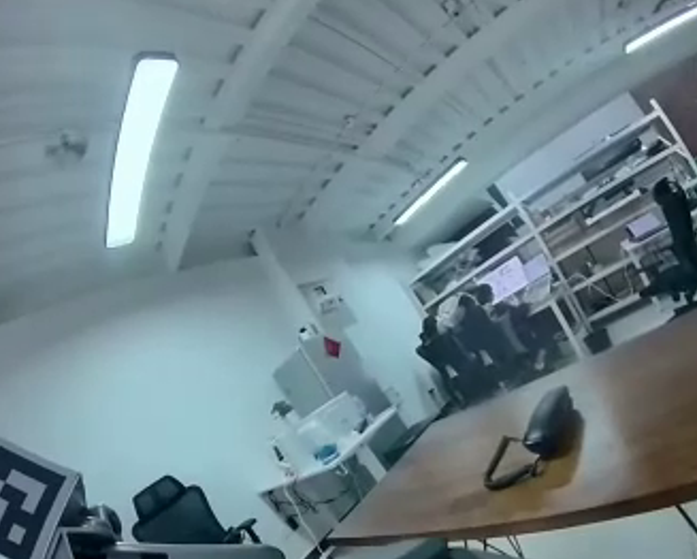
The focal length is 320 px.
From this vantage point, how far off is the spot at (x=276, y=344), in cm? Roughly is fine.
280 centimeters
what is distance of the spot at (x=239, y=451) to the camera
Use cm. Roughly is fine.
209 centimeters
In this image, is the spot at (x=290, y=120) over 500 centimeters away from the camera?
No
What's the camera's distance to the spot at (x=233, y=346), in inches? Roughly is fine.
102 inches
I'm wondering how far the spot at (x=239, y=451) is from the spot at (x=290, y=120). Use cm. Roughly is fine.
233 centimeters
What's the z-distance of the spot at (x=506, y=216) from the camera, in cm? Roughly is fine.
345 centimeters
